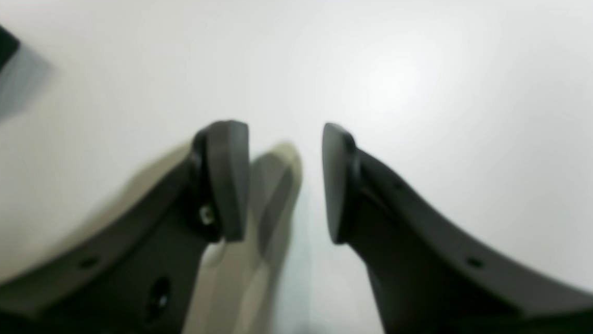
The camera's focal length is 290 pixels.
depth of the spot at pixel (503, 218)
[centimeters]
15.3 cm

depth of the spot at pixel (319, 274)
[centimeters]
13.3 cm

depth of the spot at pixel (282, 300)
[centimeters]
13.0 cm

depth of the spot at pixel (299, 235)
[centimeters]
13.0 cm

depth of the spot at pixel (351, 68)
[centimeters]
13.1 cm

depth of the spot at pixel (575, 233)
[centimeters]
16.4 cm

